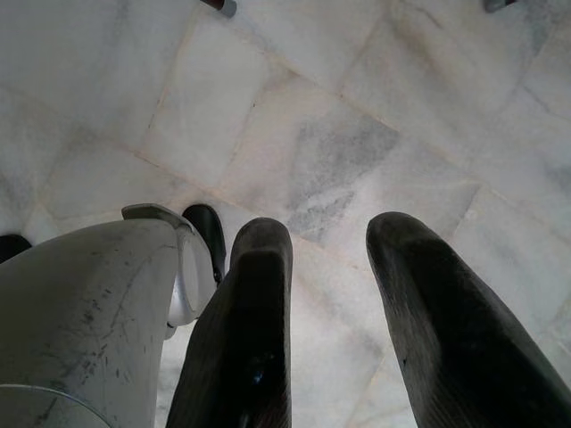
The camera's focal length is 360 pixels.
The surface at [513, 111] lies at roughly 26.2in from the camera.
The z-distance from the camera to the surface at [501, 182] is 26.5in.
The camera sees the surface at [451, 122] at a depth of 25.8in.
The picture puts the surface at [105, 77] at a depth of 23.5in.
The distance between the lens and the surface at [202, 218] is 23.9in.
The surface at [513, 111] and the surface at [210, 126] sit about 21.9in from each other.
